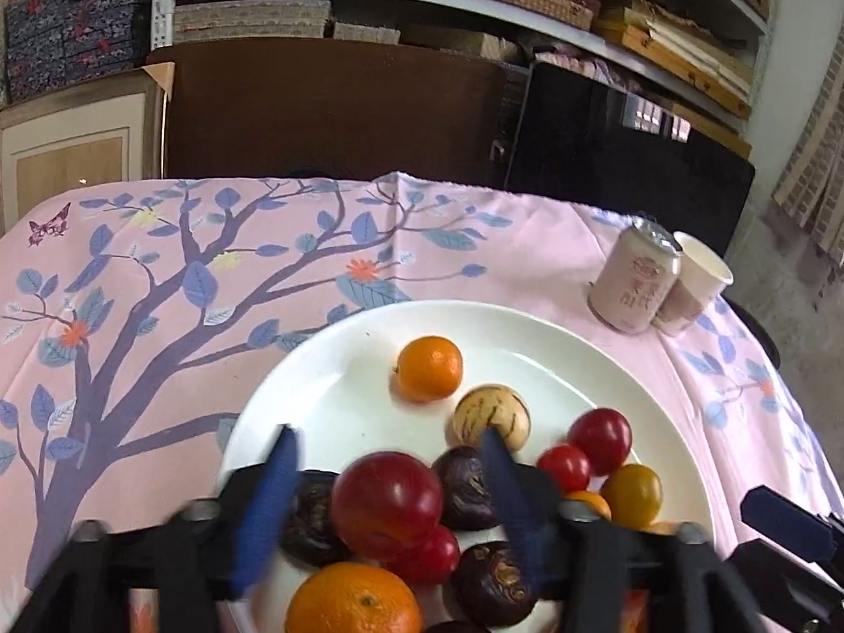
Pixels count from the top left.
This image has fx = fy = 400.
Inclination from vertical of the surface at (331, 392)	57°
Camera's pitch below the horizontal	41°
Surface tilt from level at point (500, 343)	39°
